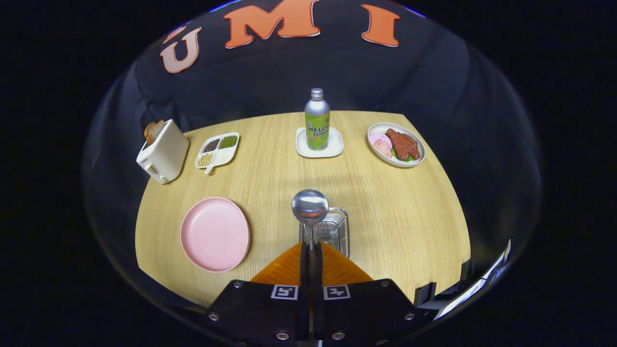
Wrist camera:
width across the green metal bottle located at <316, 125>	5.6 cm
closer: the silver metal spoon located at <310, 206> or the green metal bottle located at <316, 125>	the silver metal spoon
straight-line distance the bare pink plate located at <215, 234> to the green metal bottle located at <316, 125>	38.1 cm
